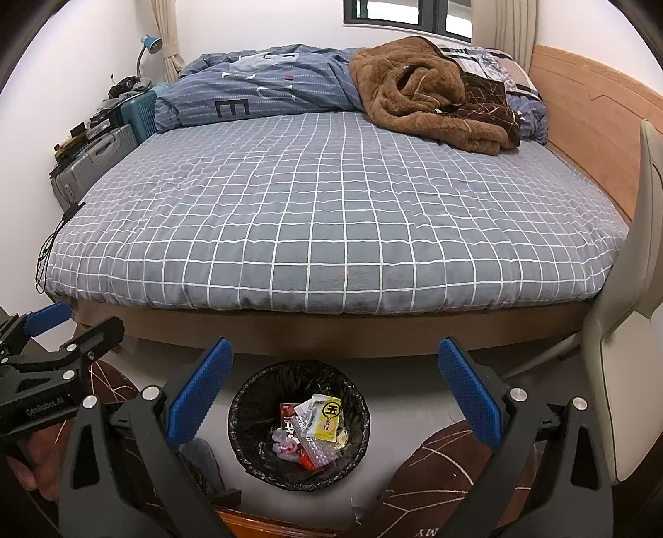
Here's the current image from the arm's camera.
point (x=121, y=248) distance from lens: 36.6 cm
point (x=535, y=224) camera depth: 40.8 cm
point (x=361, y=243) to point (x=327, y=469) dist: 45.7 cm
